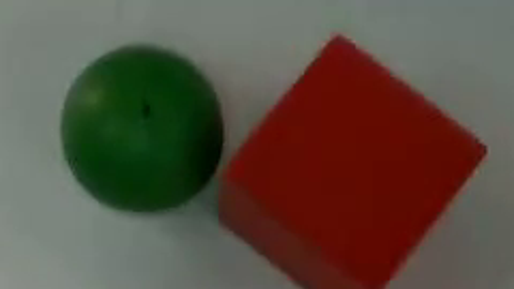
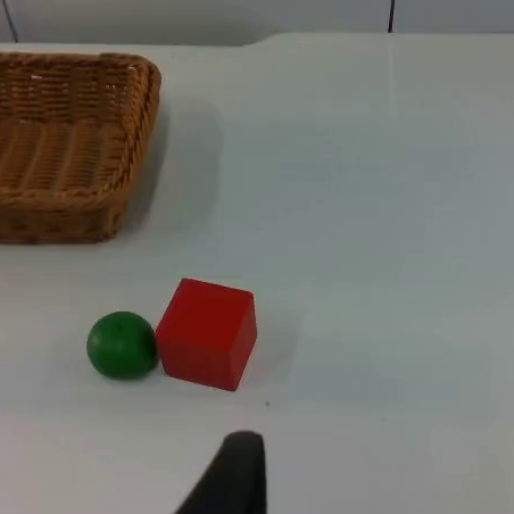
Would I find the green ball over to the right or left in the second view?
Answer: Left
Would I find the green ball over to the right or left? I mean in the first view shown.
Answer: Left
